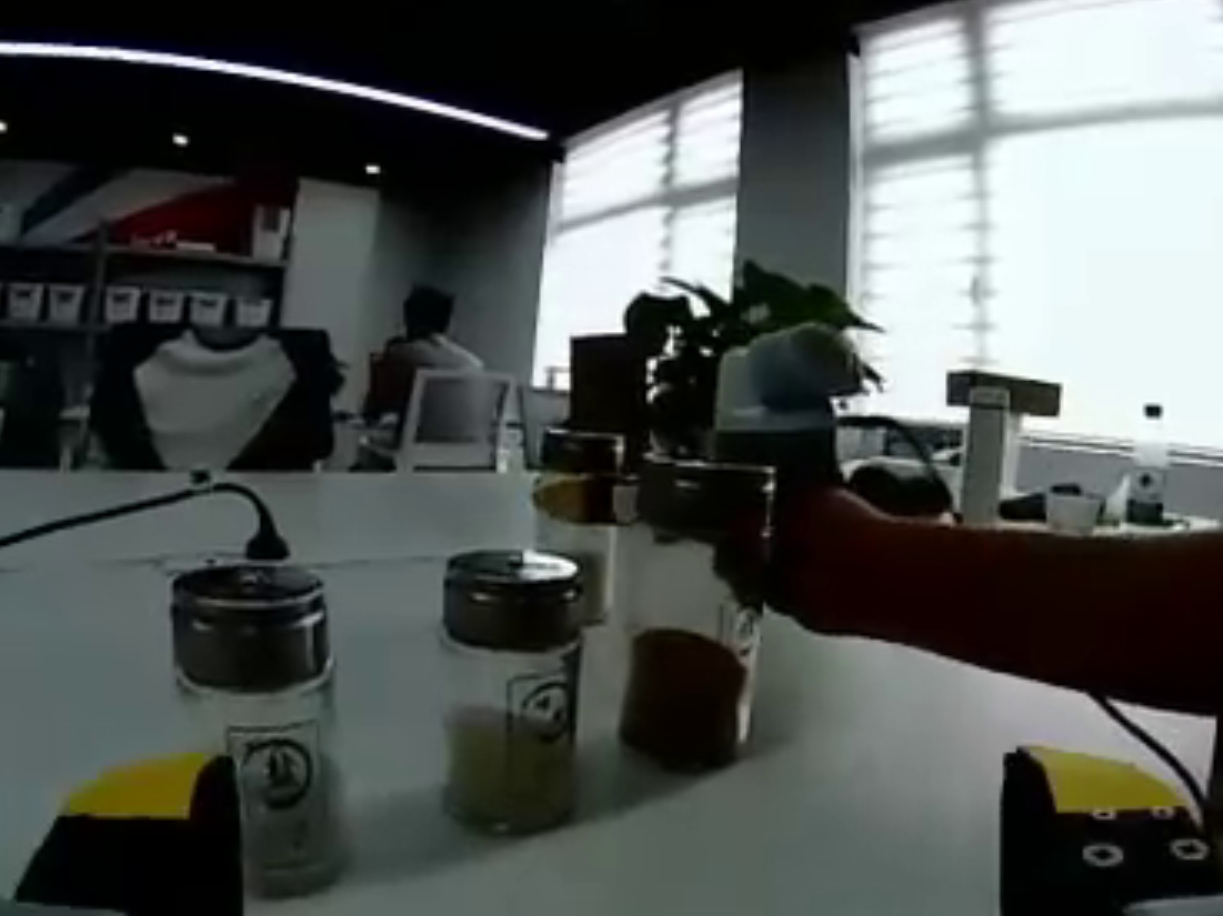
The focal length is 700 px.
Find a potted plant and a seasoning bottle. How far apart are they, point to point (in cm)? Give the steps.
Potted plant: at (688, 324), depth ≈ 98.8 cm
Seasoning bottle: at (511, 601), depth ≈ 20.1 cm
Gap across the image ≈ 26.1 cm
Depth gap = 98.8 - 20.1 = 78.7 cm
Total distance = √(gap across the image² + depth gap²) = √(26.1² + 78.7²) = 82.9 cm
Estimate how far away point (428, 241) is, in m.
5.297
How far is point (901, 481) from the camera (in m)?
0.845
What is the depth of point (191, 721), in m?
0.146
